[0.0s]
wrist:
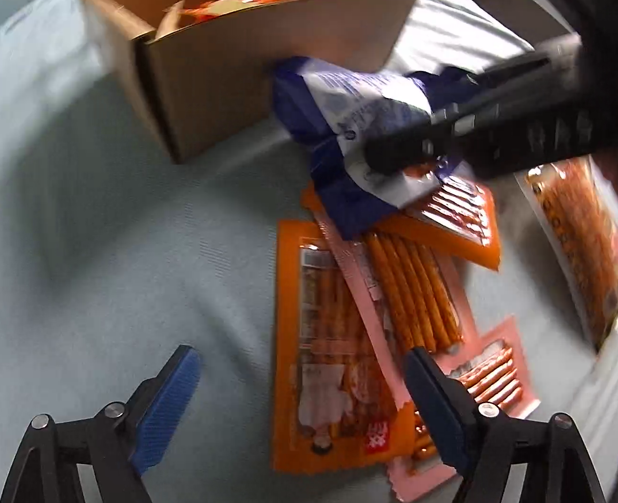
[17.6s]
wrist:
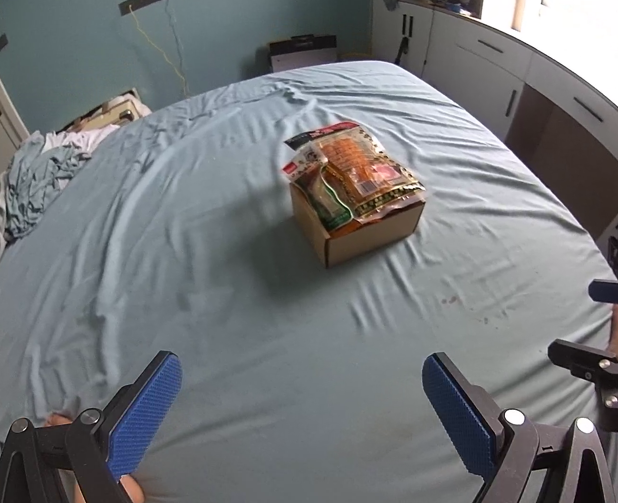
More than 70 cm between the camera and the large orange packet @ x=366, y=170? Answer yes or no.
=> no
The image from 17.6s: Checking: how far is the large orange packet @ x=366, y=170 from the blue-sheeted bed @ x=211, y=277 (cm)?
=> around 28.4 cm
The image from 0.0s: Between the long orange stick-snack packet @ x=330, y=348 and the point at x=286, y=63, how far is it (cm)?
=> around 13.3 cm
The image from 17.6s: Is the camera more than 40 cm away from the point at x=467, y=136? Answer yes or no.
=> yes
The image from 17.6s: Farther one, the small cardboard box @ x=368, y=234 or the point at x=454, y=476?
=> the small cardboard box @ x=368, y=234
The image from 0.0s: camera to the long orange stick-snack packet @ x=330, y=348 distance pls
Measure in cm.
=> around 11.7 cm
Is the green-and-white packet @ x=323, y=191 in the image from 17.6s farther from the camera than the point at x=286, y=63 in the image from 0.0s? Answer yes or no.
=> yes
